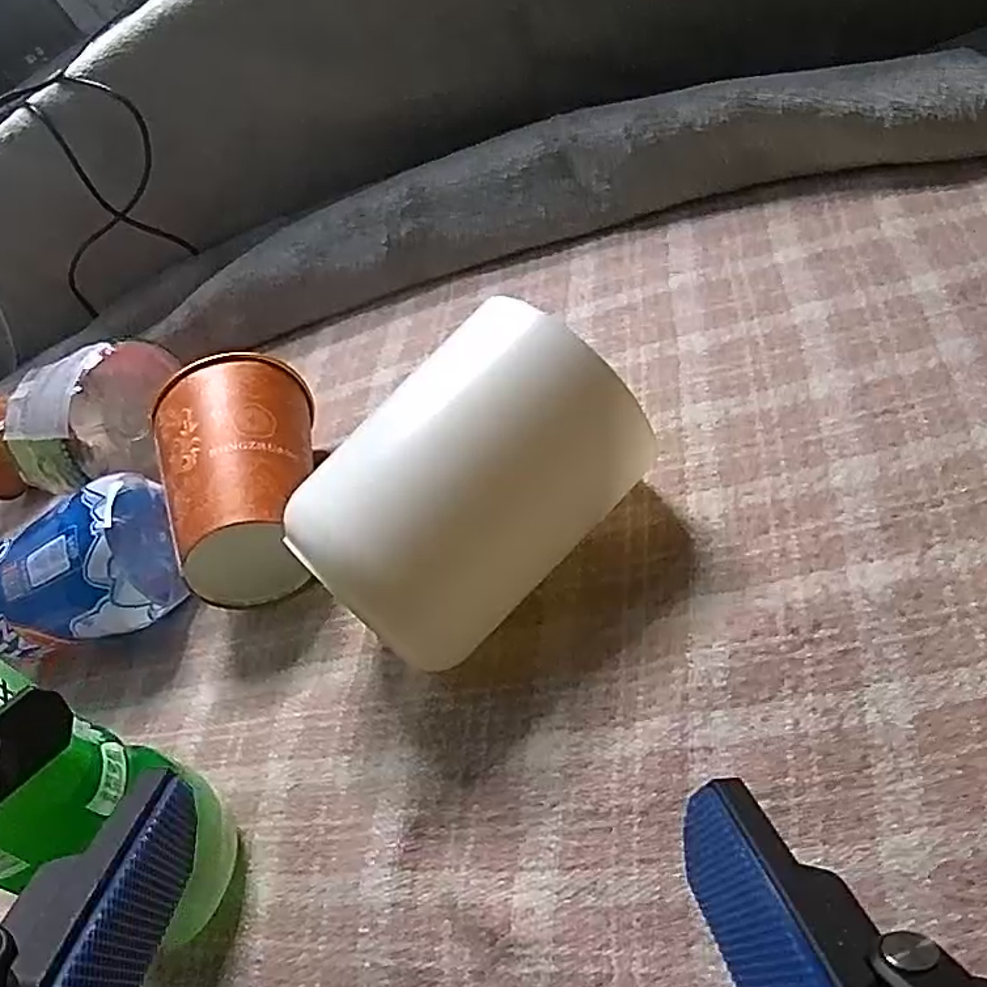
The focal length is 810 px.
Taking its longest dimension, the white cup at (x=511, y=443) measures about 9.4 centimeters.
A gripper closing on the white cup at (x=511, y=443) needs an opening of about 6.5 centimeters.
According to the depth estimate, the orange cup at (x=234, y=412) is 29.5 centimeters from the camera.
